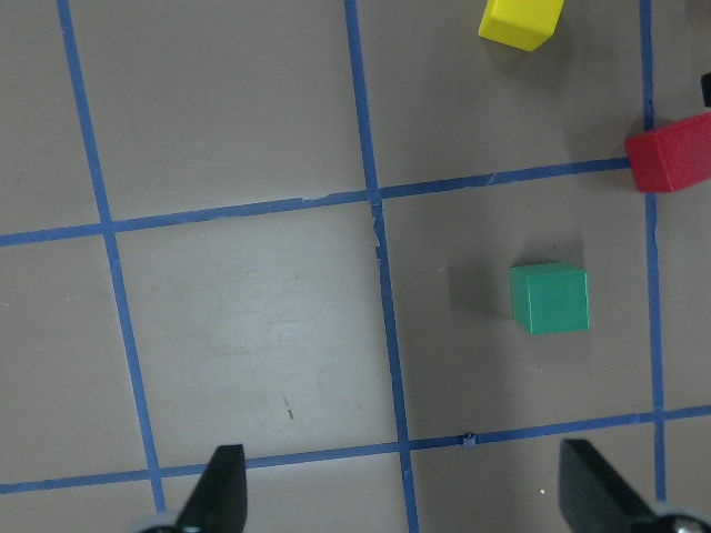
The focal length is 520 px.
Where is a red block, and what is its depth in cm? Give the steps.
Position in the image: (670, 156)
Edge pixels: (666, 125), (685, 187)
Apparent span = √((685 − 666)² + (187 − 125)²) = 65 px
True span ≈ 5.0 cm
Depth = focal length × true span / apparent span = 520 × 5.0 / 65 = 40.0 cm
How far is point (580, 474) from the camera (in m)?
0.13
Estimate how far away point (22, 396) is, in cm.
48.4
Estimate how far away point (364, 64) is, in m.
0.44
